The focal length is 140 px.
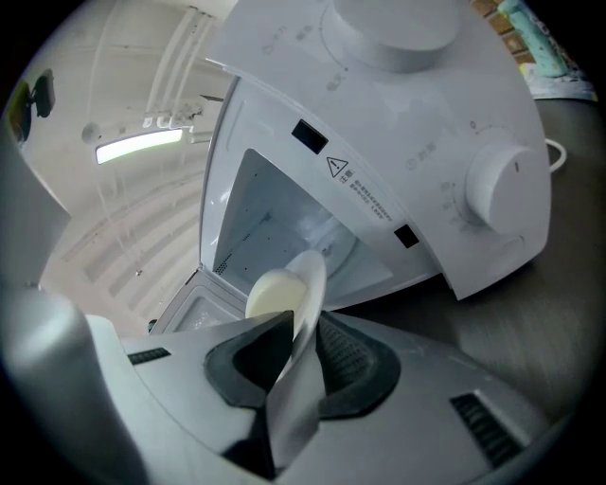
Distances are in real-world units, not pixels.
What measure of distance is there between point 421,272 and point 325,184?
127 millimetres

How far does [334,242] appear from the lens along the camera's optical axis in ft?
1.009

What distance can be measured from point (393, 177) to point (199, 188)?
482.6cm

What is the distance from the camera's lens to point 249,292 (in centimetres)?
30.3

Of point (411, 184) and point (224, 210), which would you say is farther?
point (224, 210)

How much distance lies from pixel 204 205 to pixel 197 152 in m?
3.797

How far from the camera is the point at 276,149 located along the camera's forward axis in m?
0.090

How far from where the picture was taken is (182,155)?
212.9cm

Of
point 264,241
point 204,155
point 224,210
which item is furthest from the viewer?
point 204,155

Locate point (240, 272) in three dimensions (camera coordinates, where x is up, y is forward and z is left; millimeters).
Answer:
(-75, 321, 153)

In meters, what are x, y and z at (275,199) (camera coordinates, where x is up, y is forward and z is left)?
(0.123, 0.410, 0.089)

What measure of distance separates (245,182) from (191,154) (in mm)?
3748

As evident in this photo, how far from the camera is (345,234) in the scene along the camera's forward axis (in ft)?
0.956

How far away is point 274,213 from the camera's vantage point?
0.459 m

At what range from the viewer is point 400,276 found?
130 mm

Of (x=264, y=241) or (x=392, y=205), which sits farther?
(x=264, y=241)

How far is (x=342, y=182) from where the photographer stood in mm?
92
